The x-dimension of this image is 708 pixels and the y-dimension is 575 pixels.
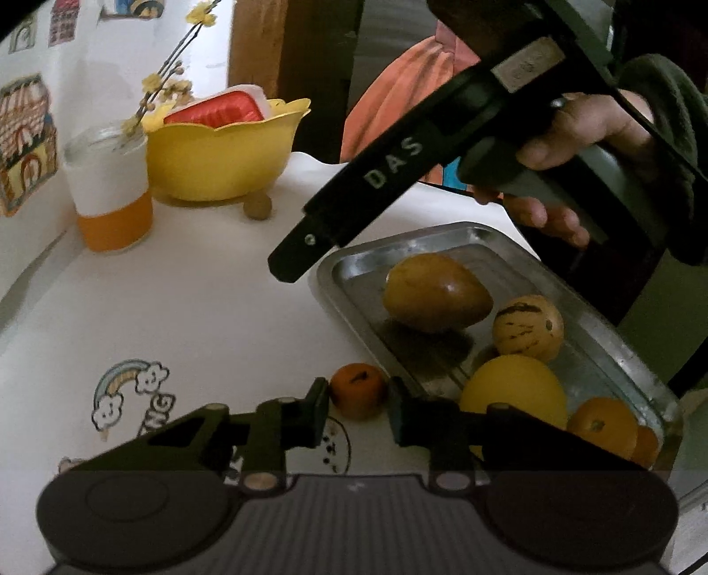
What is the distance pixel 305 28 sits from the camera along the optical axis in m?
0.422

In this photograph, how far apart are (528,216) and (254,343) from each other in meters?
0.169

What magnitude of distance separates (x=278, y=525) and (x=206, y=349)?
0.517 ft

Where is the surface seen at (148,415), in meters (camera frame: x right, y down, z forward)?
(-0.111, 0.058, 0.142)

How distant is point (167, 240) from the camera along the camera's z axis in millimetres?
261

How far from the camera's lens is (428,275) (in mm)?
191

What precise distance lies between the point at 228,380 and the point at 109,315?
112mm

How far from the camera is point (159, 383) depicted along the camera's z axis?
15.8 centimetres

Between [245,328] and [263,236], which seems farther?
[263,236]

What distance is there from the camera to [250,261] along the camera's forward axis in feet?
0.836

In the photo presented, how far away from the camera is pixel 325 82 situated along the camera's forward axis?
548 mm

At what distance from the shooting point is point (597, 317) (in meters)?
0.227

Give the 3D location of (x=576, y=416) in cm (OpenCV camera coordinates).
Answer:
(12.3, 6.2, 14.7)

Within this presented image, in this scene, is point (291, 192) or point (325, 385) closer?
point (325, 385)

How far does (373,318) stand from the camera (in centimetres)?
22.4

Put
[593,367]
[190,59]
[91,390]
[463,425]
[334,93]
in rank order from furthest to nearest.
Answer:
[334,93], [190,59], [593,367], [91,390], [463,425]

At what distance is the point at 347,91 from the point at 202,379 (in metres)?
0.627

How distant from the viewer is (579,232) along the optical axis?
0.138m

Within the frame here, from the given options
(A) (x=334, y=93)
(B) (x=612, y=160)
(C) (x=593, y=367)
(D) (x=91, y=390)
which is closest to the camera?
(B) (x=612, y=160)

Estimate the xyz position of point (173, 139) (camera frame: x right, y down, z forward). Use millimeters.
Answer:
(-161, -147, 228)

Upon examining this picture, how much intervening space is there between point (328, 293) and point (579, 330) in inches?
8.25

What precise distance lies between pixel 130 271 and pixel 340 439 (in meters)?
0.212
